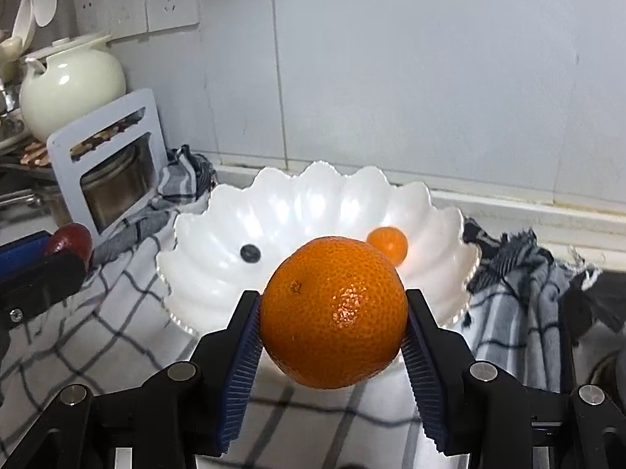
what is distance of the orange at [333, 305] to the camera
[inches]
approximately 3.7 in
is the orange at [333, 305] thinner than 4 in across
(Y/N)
Y
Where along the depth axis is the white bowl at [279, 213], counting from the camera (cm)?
approximately 42.5 cm
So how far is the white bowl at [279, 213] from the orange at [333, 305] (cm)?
approximately 33.7 cm
